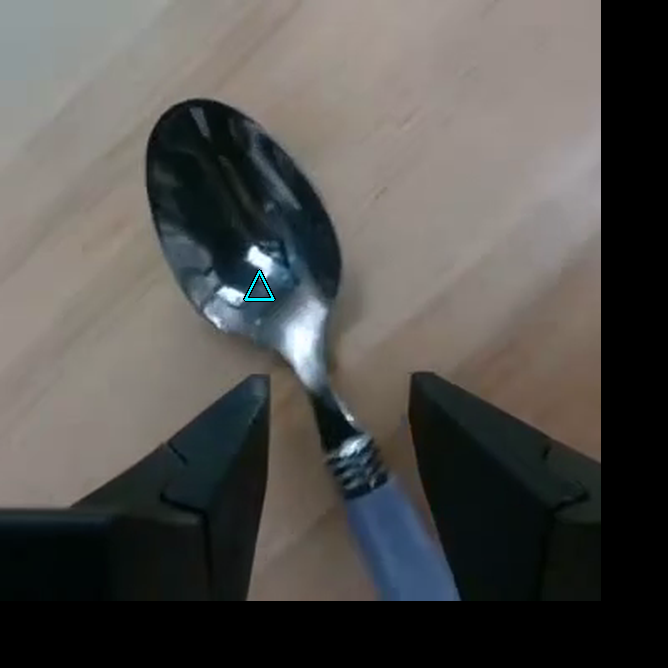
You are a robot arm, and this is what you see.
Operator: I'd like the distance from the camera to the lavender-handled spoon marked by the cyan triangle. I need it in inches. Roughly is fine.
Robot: ~4 in
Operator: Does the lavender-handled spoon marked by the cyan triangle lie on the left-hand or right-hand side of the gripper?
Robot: left
